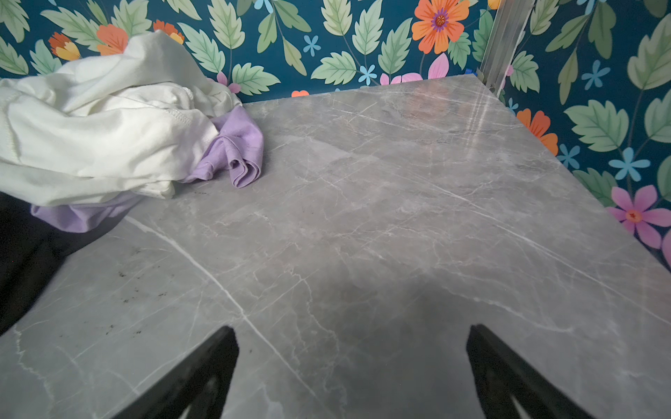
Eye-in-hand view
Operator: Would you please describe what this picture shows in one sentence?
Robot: A gripper is over a grey marble-patterned surface with white, lilac and black fabric heaped at the left, in front of dark blue walls with a colourful floral pattern.
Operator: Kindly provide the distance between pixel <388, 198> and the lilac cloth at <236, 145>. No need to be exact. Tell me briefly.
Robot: I'd say 0.18 metres.
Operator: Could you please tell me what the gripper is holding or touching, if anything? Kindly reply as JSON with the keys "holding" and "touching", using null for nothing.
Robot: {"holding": null, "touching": null}
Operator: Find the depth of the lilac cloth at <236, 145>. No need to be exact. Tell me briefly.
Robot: The camera is 0.26 metres from the lilac cloth at <236, 145>.
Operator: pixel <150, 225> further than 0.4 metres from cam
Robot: no
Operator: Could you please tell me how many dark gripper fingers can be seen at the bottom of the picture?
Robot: Two fingers
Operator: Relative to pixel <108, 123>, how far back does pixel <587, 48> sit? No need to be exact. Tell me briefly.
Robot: 0.06 metres.
